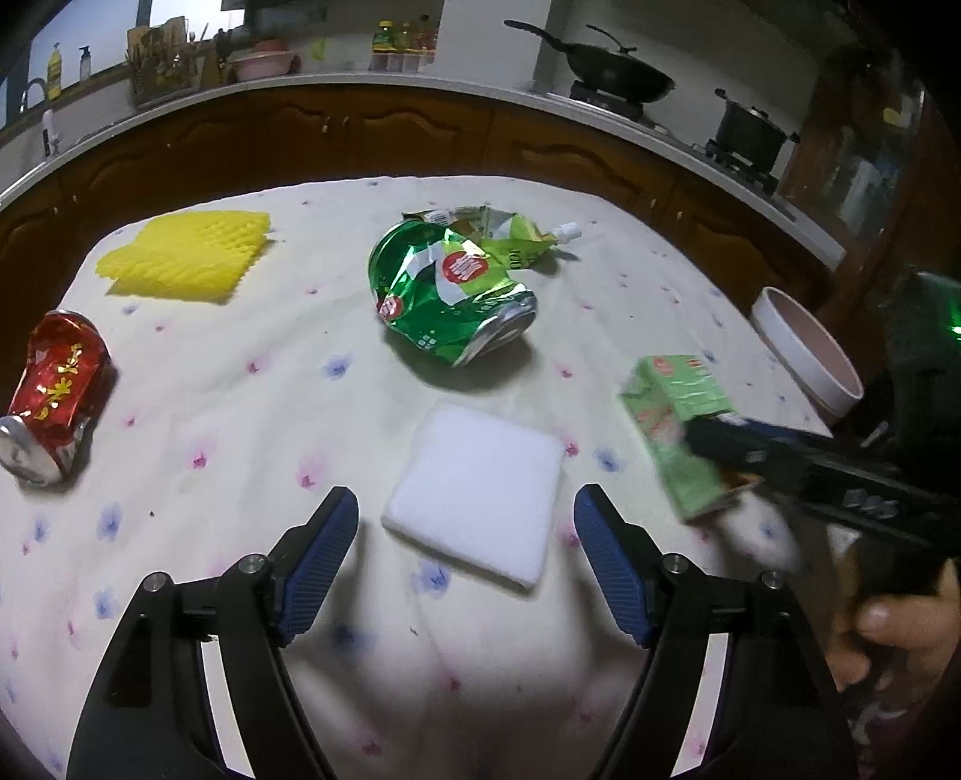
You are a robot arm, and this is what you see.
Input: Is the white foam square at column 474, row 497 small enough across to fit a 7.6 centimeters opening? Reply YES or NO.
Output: YES
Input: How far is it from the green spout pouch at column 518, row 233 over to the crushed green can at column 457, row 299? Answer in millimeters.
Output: 114 millimeters
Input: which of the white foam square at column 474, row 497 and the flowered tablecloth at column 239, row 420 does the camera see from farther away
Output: The flowered tablecloth
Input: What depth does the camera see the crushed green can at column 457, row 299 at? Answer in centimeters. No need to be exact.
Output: 18 centimeters
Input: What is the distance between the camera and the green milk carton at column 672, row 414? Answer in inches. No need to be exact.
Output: 6 inches
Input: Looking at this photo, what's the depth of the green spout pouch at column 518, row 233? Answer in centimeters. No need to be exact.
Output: 25 centimeters
